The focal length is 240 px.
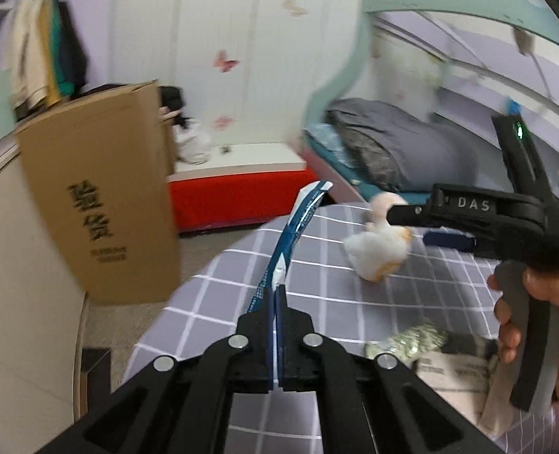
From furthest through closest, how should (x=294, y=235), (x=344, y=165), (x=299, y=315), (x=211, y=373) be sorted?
(x=344, y=165) > (x=294, y=235) > (x=299, y=315) > (x=211, y=373)

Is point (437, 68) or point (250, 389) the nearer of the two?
point (250, 389)

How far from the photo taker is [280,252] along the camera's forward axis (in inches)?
5.00

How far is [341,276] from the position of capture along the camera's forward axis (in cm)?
21.1

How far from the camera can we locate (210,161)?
1081 millimetres

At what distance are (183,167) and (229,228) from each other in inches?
17.00

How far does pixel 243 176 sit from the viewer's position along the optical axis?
107.3cm

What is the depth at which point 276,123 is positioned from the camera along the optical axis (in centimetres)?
129.1

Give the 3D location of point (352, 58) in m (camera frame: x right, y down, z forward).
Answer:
(0.449, -1.013, 1.120)

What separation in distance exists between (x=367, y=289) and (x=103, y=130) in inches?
25.39

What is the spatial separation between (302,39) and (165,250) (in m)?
1.253

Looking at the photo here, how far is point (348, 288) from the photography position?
20.1cm

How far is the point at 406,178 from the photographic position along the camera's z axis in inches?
35.37

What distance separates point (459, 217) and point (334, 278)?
0.415 ft

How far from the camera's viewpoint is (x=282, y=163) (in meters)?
1.133

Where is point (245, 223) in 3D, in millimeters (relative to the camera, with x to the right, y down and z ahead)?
(-177, -18, 1228)

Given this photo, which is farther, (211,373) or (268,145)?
(268,145)
